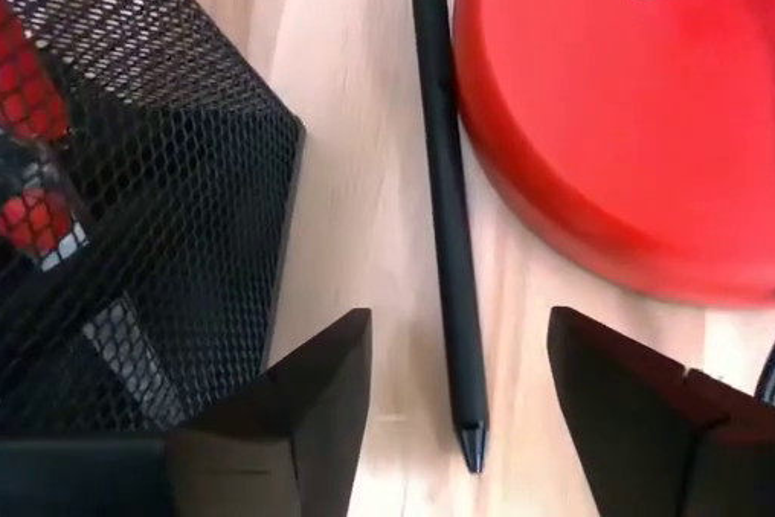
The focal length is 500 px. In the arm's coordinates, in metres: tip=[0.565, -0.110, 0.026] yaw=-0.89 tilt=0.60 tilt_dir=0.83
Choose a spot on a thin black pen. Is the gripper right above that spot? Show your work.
Thin black pen: at (447, 211)
Spot straight below the gripper: (470, 332)
Error right in the picture ≈ -0.005 m
Error up in the picture ≈ 0.032 m
Picture right, in the arm's axes = (cos(yaw), sin(yaw)) = (cos(-0.89), sin(-0.89)) = (0.629, -0.777)
Picture up, in the arm's axes = (-sin(yaw), cos(yaw)) = (0.777, 0.629)
Move = error right × picture right + error up × picture up = -0.005 × (0.629, -0.777) + 0.032 × (0.777, 0.629) = (0.022, 0.024) m
New position = tip + move = (0.565, -0.110) + (0.022, 0.024) = (0.587, -0.086) m
Length of the move = √(0.022² + 0.024²) = 0.033 m
Lined up (within 0.02 m)? 0.033 ≥ 0.02, so no
